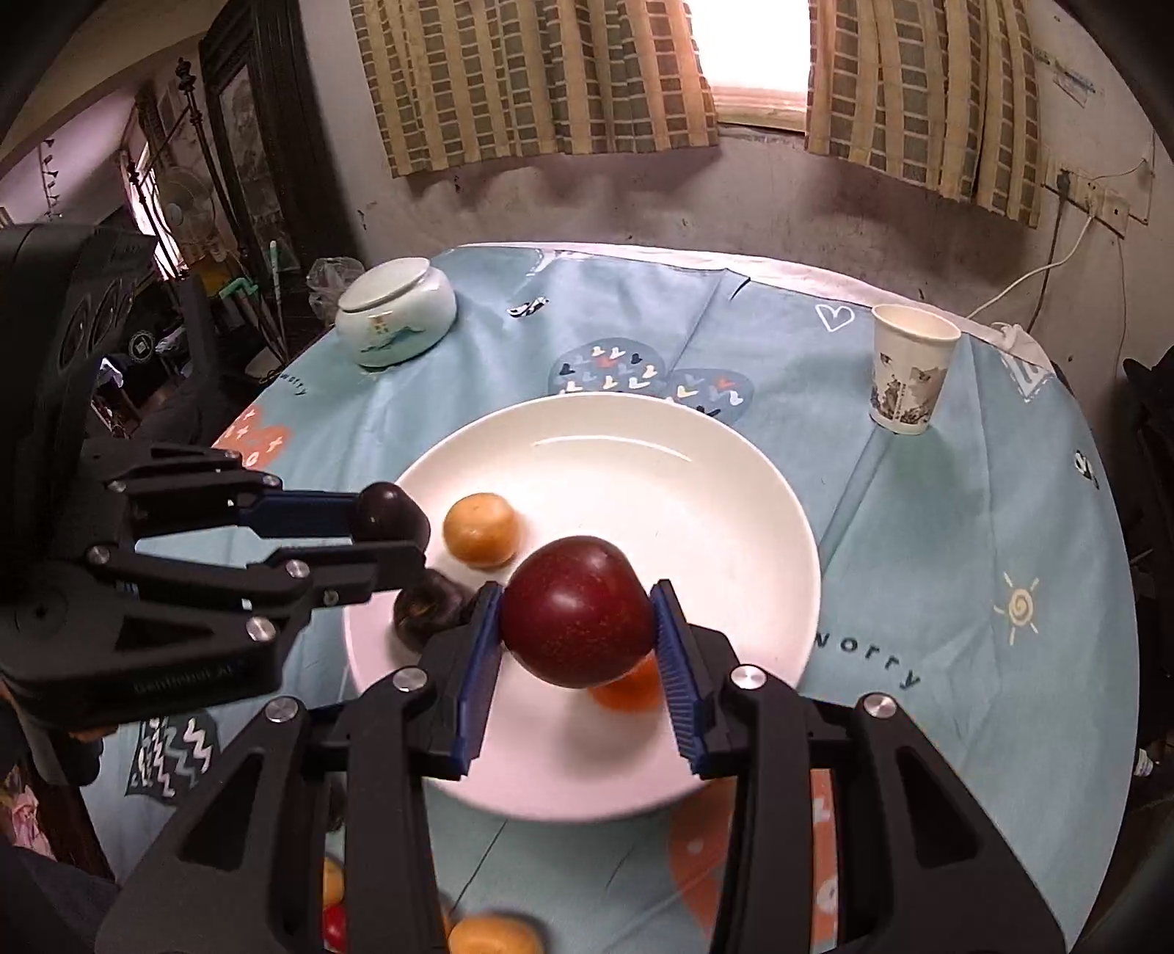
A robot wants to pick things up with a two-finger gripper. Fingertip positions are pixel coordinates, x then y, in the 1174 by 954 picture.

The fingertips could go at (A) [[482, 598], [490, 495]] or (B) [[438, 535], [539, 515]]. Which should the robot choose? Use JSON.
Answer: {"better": "B", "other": "blocked"}

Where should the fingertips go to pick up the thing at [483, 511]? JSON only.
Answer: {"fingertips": [[430, 551], [547, 528]]}

